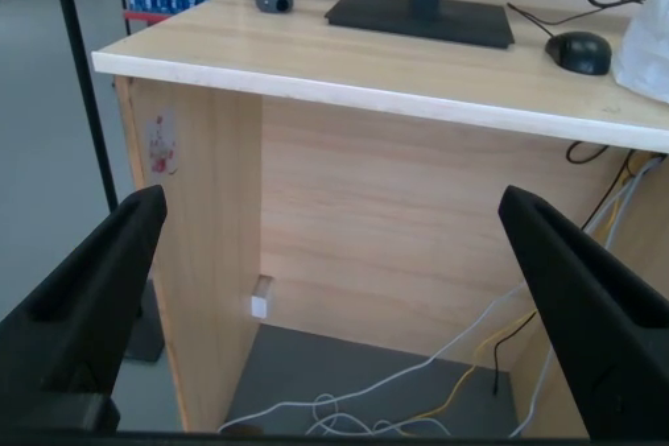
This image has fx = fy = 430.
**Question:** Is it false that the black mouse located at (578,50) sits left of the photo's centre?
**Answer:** yes

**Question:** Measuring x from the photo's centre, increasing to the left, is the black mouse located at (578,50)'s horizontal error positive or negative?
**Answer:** negative

